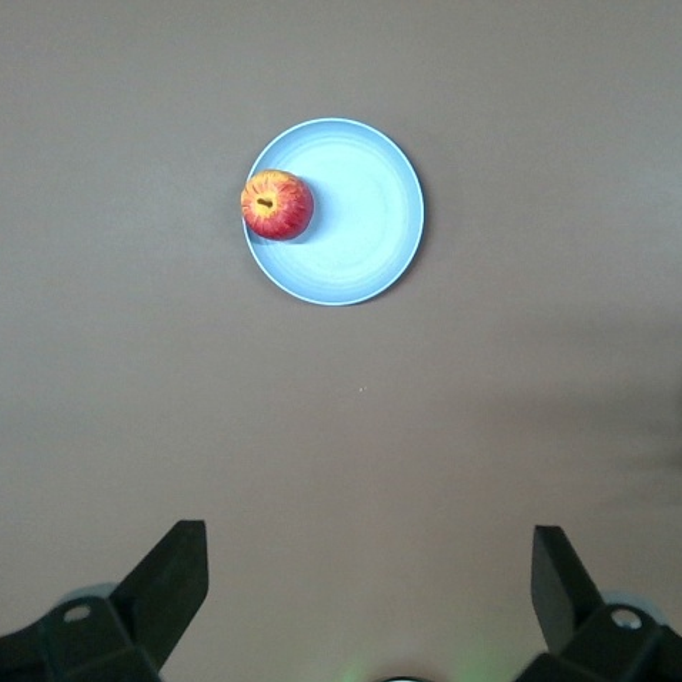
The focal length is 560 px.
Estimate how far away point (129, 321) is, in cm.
65.9
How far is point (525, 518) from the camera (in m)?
0.68
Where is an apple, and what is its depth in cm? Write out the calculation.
Position in the image: (278, 206)
Edges: (241, 205), (313, 205)
Size in pixels = 313 - 241 = 72 px
Actual size ≈ 7.3 cm
Depth = focal length · actual size / size in pixels = 560 · 7.3 / 72 = 56.8 cm
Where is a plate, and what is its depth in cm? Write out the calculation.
Position in the image: (357, 216)
Edges: (327, 302), (340, 120)
Size in pixels = √((340 - 327)² + (302 - 120)²) = 182 px
Actual size ≈ 19.8 cm
Depth = focal length · actual size / size in pixels = 560 · 19.8 / 182 = 60.9 cm
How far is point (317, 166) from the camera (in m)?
0.61
